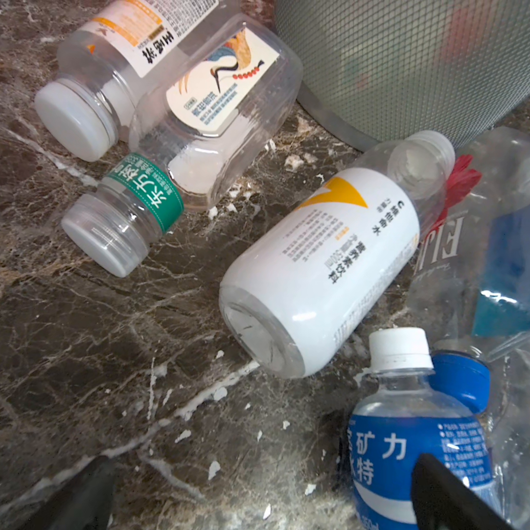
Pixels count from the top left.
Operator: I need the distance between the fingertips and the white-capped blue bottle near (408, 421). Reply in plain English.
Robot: Distance from the fingertips to the white-capped blue bottle near (408, 421): 89 mm.
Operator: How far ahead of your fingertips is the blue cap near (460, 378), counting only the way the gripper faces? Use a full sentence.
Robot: Only counting the approach direction, the blue cap near (460, 378) is forward of the fingertip plane by 74 mm.
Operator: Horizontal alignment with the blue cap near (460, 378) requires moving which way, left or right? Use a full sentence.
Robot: The side of the gripper that the blue cap near (460, 378) is on is the right.
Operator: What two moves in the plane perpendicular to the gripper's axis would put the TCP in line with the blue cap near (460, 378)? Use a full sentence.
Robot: The alignment correction needed for the blue cap near (460, 378) in the end effector's frame is 110 mm to the right and 34 mm down.
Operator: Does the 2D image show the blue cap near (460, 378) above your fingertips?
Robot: Yes.
